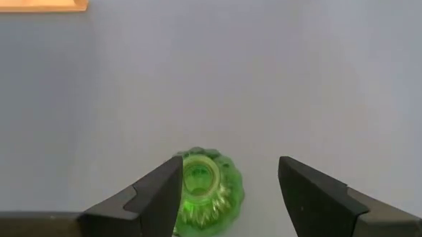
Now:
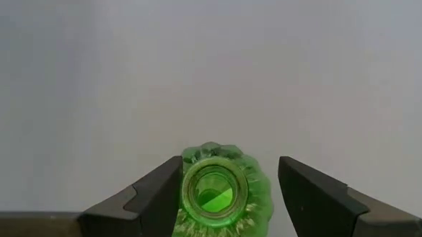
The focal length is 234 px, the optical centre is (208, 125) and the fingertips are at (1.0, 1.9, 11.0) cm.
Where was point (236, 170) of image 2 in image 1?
[215, 166]
